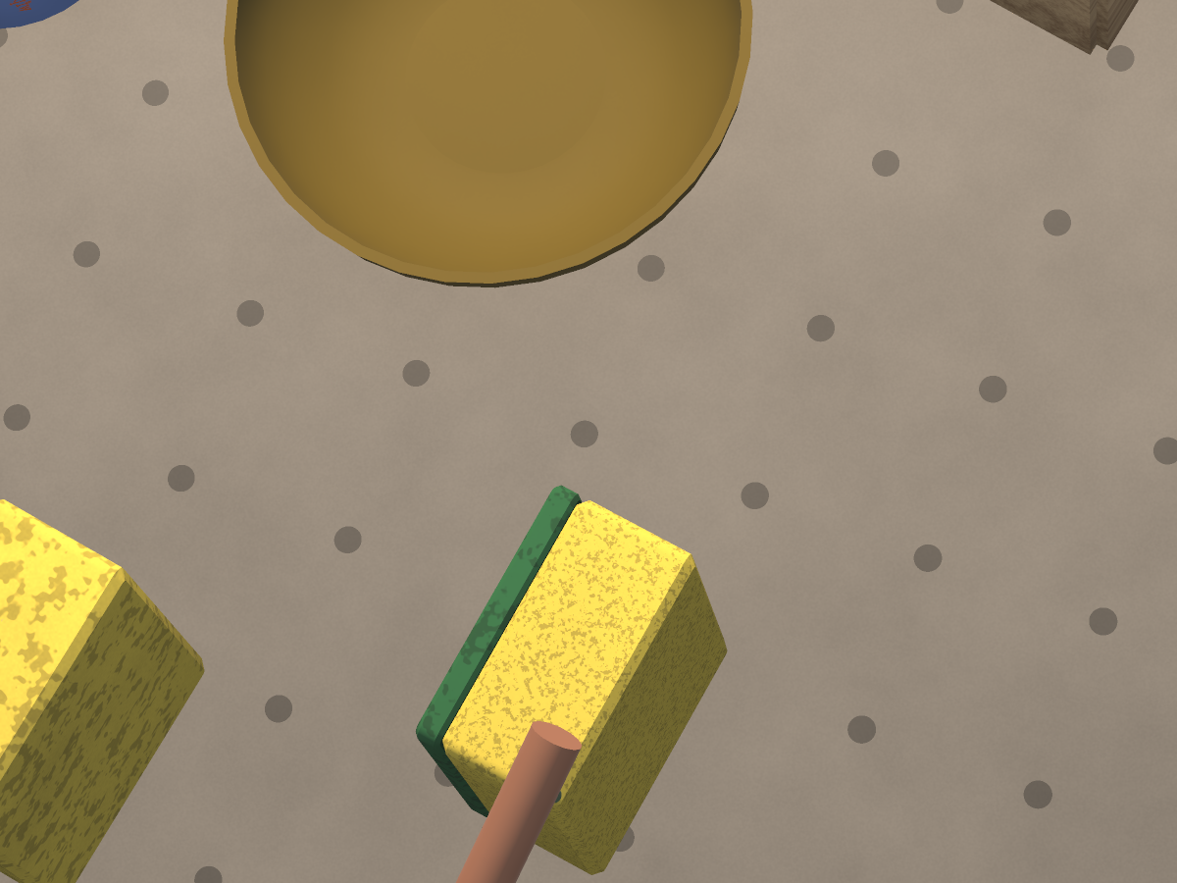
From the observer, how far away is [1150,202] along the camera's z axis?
4.245ft

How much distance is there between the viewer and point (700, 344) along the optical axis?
129.7 centimetres

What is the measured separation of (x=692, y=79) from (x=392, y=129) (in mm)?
84

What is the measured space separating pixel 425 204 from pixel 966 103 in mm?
149

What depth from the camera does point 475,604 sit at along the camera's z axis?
50.65 inches

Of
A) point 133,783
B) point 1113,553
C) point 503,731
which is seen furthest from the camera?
point 1113,553

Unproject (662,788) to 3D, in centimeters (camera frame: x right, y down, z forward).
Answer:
(2.0, 9.1, 126.9)

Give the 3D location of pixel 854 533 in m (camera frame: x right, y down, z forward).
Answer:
(0.071, 0.024, 1.280)

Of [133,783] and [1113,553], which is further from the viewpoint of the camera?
[1113,553]

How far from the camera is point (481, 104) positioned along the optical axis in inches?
51.81

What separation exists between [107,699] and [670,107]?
32.5cm

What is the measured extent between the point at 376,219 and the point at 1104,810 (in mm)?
251

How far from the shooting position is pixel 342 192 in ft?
4.26

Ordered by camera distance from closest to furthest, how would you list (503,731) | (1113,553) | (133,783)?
(503,731), (133,783), (1113,553)

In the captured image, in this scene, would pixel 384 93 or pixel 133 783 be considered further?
pixel 384 93

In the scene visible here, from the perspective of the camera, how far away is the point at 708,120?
1.28m

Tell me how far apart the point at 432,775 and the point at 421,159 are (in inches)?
6.67

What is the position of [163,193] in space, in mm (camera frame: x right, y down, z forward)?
(-117, -68, 1323)

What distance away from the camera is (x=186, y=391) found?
130.9 cm

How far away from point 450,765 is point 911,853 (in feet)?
0.83

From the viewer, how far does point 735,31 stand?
4.206 feet

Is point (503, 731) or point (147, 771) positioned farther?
point (147, 771)

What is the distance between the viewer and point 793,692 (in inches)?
50.07
